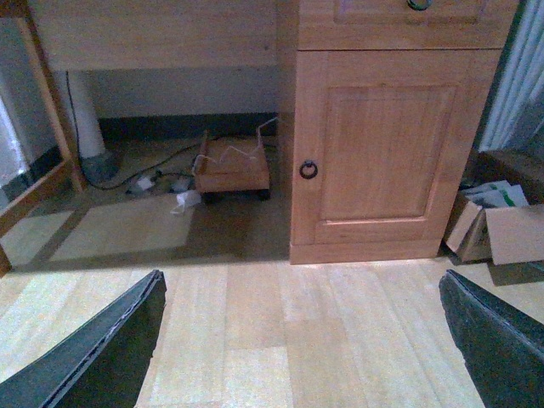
Prompt: Can you tell how far the surface at (280, 364) is from the camera?
Response: approx. 66.8 cm

Prompt: Can you tell how far the surface at (431, 101) is from the camera?
Response: approx. 71.3 cm

Prompt: Can you tell how far the surface at (31, 49) is from the camera?
Response: approx. 104.1 cm

